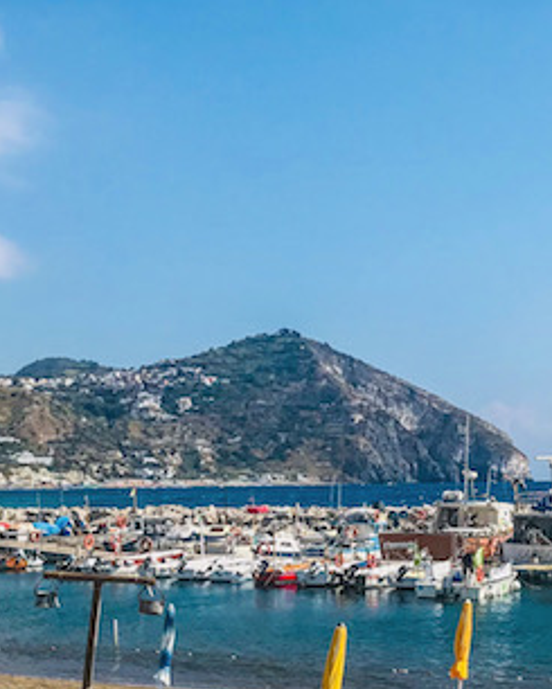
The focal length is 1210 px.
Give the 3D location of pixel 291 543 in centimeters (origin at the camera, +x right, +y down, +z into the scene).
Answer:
(103, 1320, 7813)

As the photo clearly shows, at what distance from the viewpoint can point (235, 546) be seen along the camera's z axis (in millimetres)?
77305

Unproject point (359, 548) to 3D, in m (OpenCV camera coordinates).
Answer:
(5.36, 13.23, 76.63)

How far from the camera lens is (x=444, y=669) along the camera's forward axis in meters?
37.5

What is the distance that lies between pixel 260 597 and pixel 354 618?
10162 mm

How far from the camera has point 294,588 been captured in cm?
6649

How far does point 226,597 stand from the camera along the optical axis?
6317 centimetres

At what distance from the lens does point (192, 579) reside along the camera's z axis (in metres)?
69.4

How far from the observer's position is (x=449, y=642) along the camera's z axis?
145ft

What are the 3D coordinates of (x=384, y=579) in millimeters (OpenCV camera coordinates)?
(5783, 12673, 63487)

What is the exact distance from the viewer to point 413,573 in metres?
62.9

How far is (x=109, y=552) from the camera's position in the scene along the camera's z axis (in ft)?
250

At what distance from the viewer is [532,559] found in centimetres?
6869
